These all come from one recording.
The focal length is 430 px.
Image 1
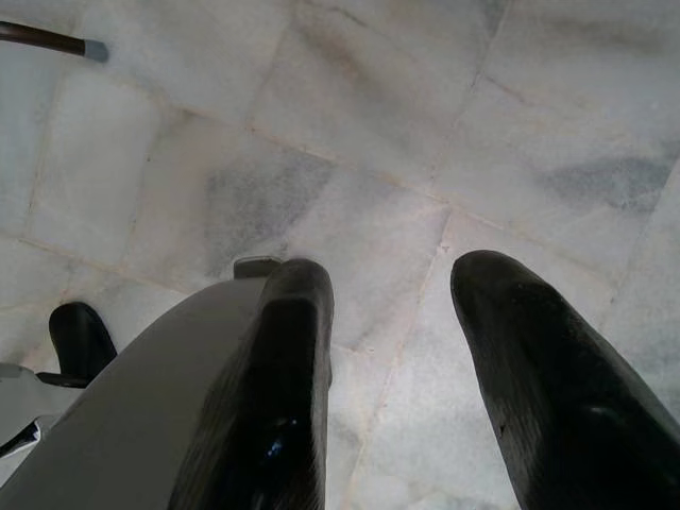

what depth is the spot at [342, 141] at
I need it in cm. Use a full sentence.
Along the camera's viewing axis, the spot at [342, 141] is 62.2 centimeters out.
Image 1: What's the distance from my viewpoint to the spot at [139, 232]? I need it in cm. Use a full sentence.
Seen from the camera, the spot at [139, 232] lies at a depth of 62.4 centimeters.
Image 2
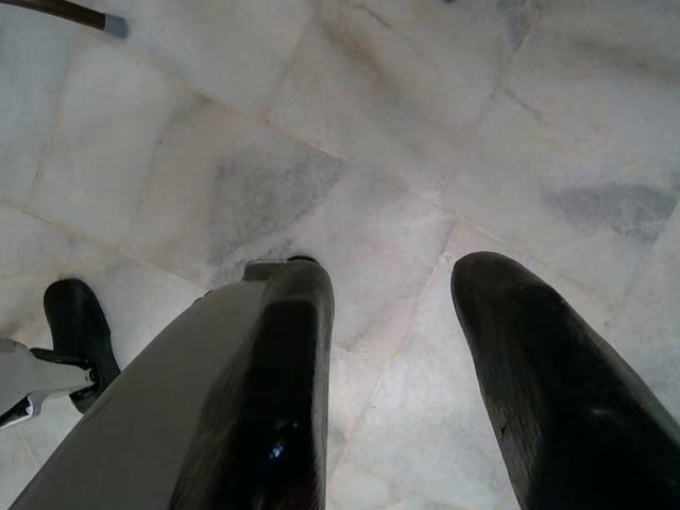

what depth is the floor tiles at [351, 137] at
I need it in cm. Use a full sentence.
The image puts the floor tiles at [351, 137] at a depth of 62.0 centimeters.
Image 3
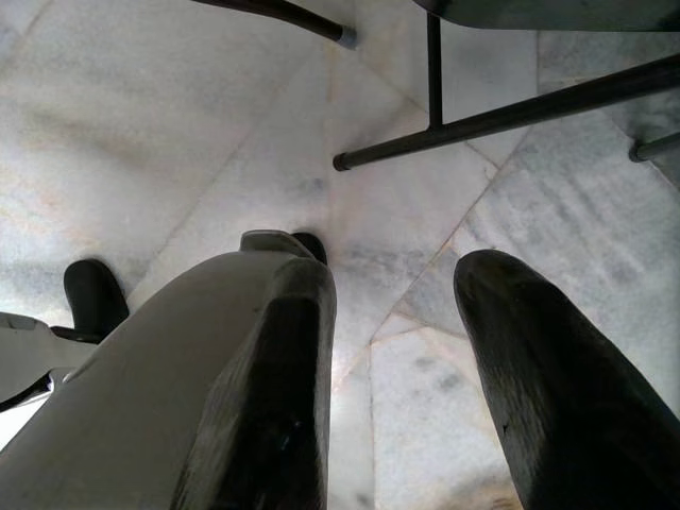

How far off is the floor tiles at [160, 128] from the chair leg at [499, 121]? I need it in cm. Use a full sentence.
A straight line from the chair leg at [499, 121] to the floor tiles at [160, 128] would be 45.9 centimeters long.
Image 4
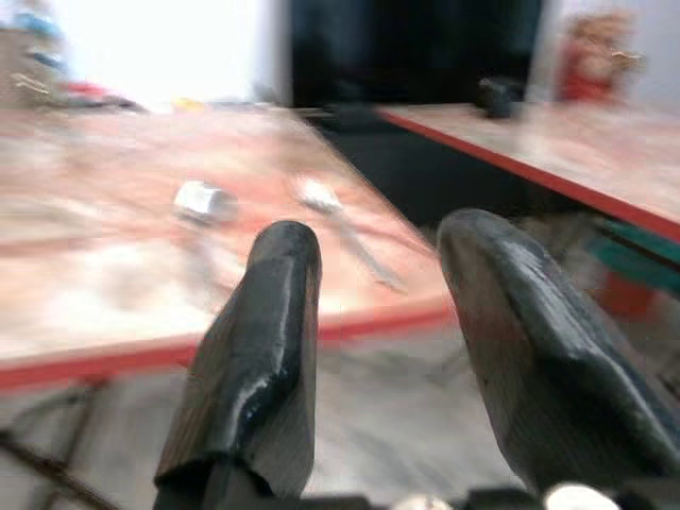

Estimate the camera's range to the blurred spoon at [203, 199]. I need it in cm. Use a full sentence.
Relative to the camera, the blurred spoon at [203, 199] sits at a depth of 36.7 centimeters.
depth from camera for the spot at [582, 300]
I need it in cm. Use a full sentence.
Along the camera's viewing axis, the spot at [582, 300] is 6.4 centimeters out.
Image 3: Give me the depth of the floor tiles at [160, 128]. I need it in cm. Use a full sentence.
The floor tiles at [160, 128] have a depth from the camera of 60.5 centimeters.
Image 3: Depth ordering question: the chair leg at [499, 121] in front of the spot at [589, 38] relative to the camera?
Yes
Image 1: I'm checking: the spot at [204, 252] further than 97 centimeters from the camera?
No
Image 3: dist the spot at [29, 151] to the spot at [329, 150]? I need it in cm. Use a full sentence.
The distance of the spot at [29, 151] from the spot at [329, 150] is about 42.3 centimeters.
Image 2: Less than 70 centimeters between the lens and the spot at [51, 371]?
Yes
